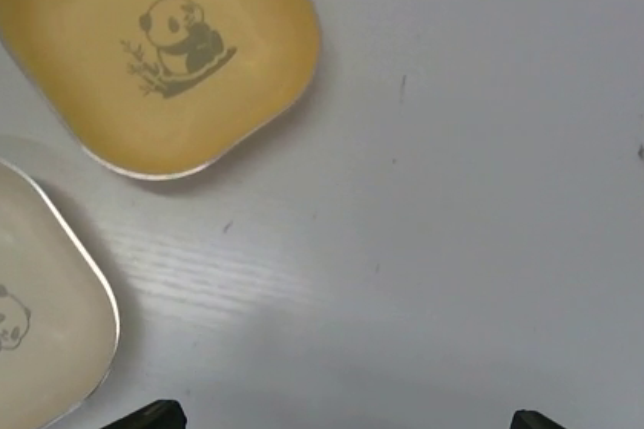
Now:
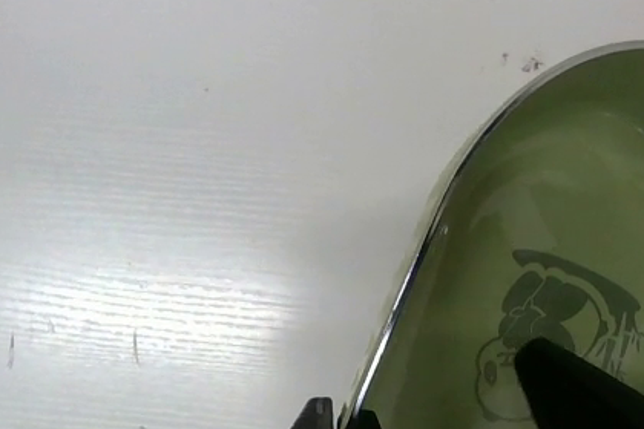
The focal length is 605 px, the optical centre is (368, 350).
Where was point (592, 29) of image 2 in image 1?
out of view
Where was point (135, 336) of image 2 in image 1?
[405, 78]
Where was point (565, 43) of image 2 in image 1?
out of view
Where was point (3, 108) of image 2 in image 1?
out of view
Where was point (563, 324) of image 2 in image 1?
out of view
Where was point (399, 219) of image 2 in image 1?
[633, 38]
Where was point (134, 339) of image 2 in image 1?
[403, 81]
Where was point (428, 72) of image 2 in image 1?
out of view
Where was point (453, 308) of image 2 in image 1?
out of view
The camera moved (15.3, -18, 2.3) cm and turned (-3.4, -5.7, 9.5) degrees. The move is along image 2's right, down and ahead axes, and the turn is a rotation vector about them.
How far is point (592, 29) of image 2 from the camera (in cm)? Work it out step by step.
Match in image 1: out of view, so can't triangulate
Depth ≈ 33.1 cm
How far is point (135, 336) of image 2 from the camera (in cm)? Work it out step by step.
Match in image 1: (405, 78)
Lens distortion: small
Corrected for the turn = (405, 78) rotated by (3.4, 5.7, -9.5) degrees = (417, 24)
Disparity in y = 24 − 336 = -312 px
Pixels from centre = 24 − 350 = -326 px
Depth = (focal length × move down − pixels from centre × move ahead) ÷ disparity = (605 × (-18) − (-326) × 2.3) ÷ (-312) = (-10890 − (-749.8)) ÷ (-312) = -10140.2 ÷ (-312) = 32.5 cm
